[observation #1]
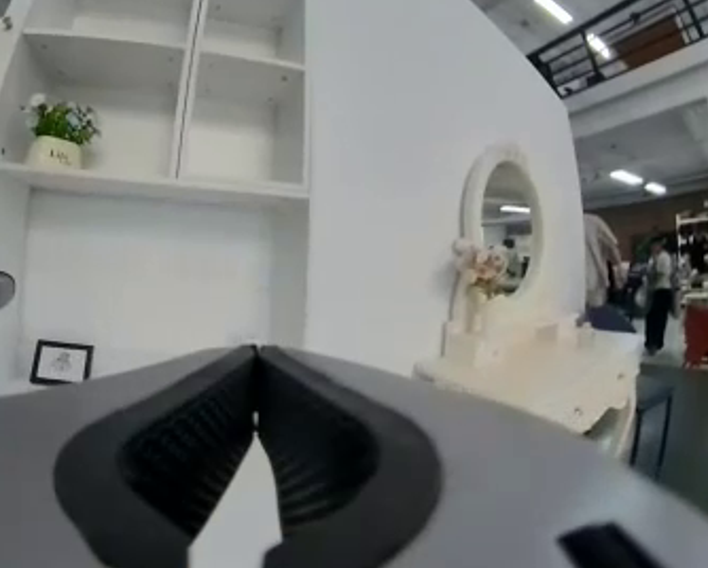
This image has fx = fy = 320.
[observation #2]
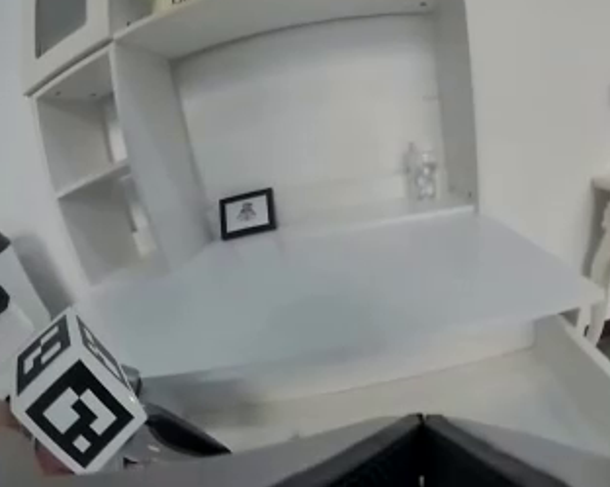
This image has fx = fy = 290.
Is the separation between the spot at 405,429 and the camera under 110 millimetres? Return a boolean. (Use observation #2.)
True
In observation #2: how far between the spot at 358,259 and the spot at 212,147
Approx. 568 millimetres
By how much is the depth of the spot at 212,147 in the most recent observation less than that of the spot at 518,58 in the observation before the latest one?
713 millimetres
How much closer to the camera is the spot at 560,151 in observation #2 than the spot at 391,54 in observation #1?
387 millimetres
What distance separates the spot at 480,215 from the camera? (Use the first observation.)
Approx. 1248 millimetres
